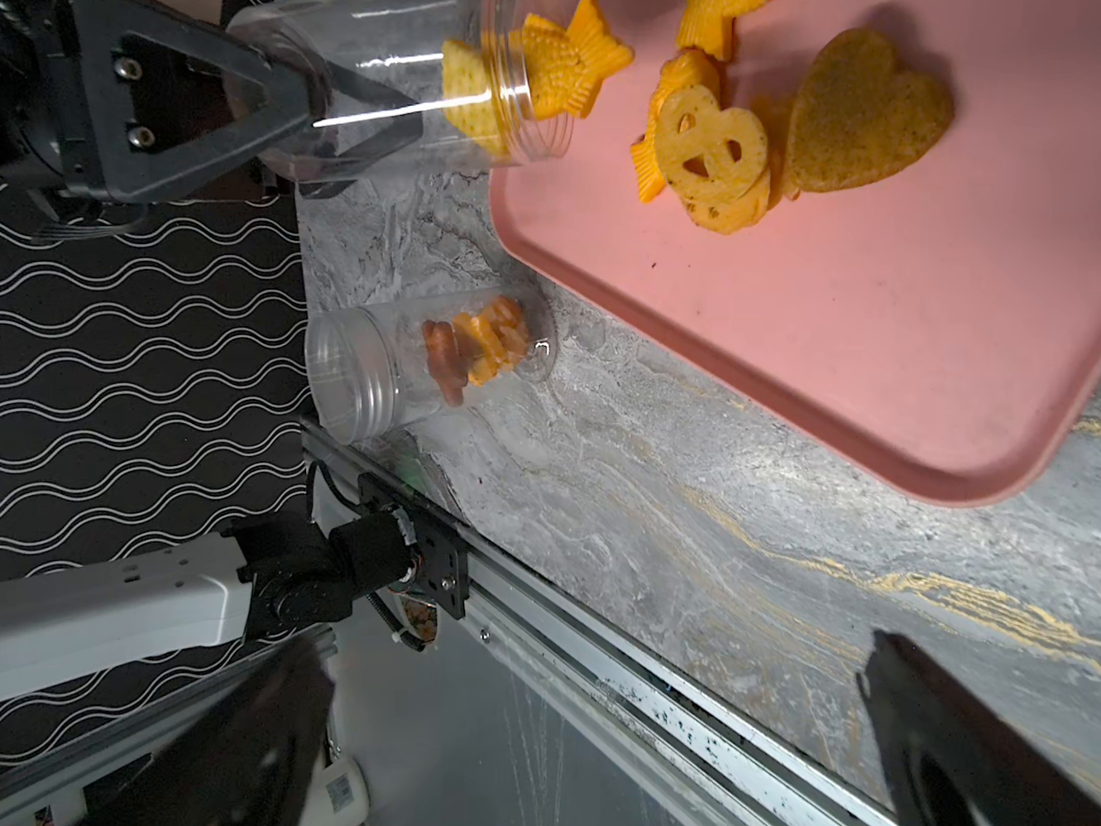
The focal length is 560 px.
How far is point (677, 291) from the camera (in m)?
0.275
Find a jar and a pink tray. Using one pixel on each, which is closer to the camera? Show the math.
Jar: pixel (403, 359), depth: about 28.7 cm
Pink tray: pixel (921, 311), depth: about 19.9 cm
Depths: 19.9 < 28.7
Answer: pink tray
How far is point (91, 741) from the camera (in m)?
0.606
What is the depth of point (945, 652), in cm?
21.2
